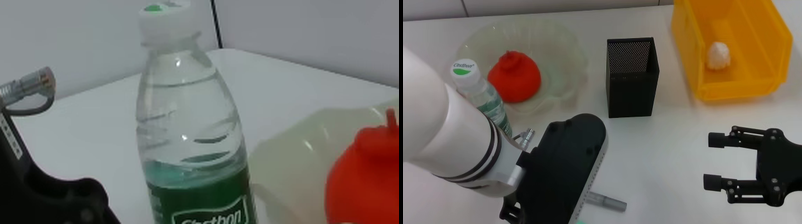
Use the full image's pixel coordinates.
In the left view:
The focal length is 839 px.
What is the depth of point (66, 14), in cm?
95.6
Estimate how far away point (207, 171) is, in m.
0.454
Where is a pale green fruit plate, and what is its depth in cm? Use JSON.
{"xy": [302, 155], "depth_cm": 56.5}
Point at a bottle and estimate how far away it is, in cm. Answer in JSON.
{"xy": [198, 191], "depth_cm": 45.5}
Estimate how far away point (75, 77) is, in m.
0.973
